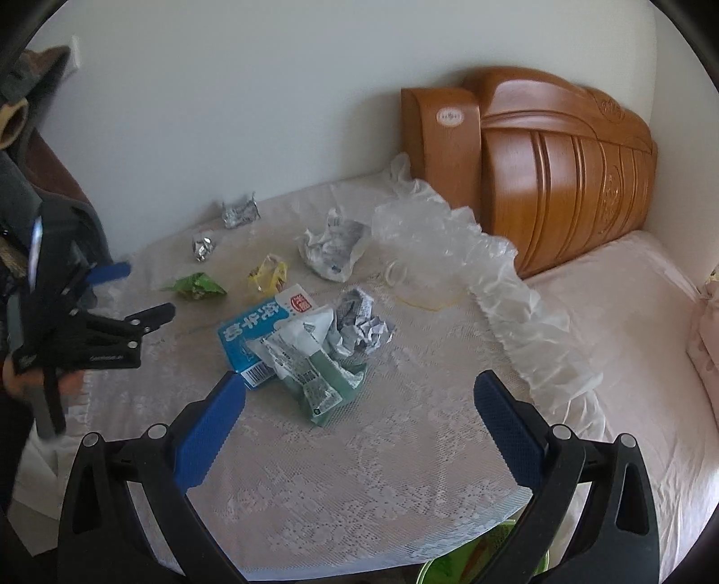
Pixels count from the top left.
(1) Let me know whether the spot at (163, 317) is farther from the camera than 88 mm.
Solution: Yes.
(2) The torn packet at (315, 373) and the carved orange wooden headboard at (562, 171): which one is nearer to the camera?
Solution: Between the carved orange wooden headboard at (562, 171) and the torn packet at (315, 373), the nearer to the camera turns out to be the torn packet.
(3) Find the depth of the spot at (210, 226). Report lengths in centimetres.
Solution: The range from the camera to the spot at (210, 226) is 49.0 cm.
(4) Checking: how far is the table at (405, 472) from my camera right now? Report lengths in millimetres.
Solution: The z-distance from the camera to the table at (405, 472) is 201 mm.
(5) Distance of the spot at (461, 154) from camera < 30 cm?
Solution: No.
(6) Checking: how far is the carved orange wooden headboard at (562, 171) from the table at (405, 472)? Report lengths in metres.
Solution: The direct distance between the carved orange wooden headboard at (562, 171) and the table at (405, 472) works out to 0.730 m.
